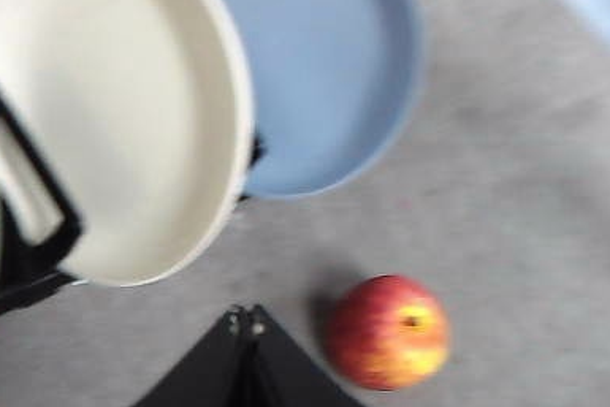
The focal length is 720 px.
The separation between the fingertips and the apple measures thirty-five centimetres.
